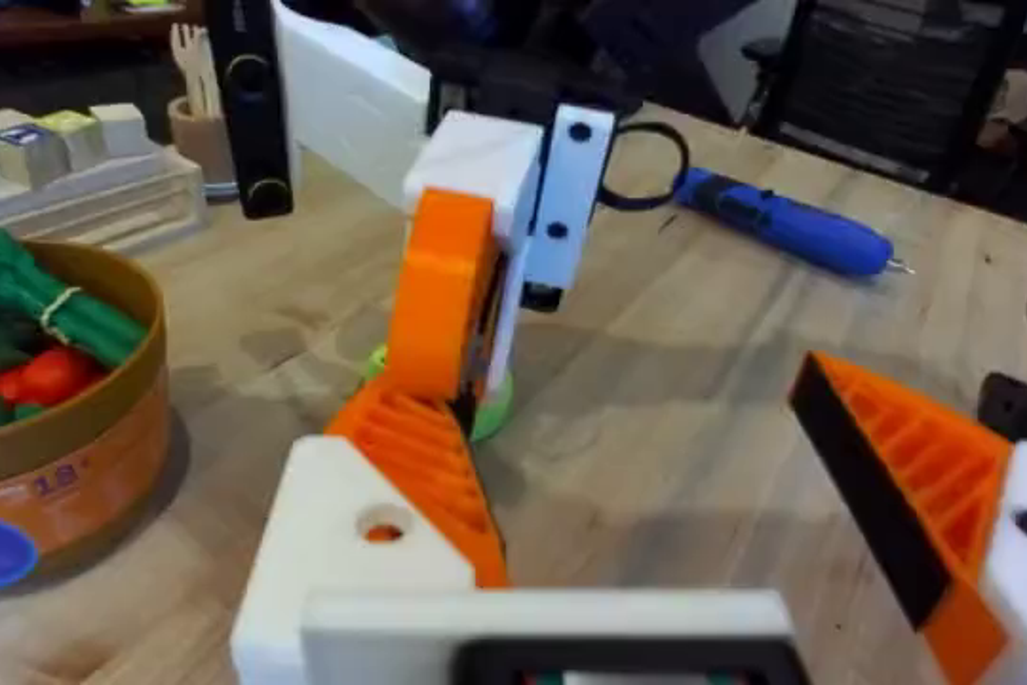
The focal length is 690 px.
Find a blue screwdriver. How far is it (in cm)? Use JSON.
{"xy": [780, 215], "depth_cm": 63.3}
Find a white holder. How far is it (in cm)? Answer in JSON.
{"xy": [92, 210], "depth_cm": 48.7}
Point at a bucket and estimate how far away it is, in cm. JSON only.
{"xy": [38, 448], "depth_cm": 24.9}
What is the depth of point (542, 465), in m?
0.392
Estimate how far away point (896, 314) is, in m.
0.582
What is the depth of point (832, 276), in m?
0.624
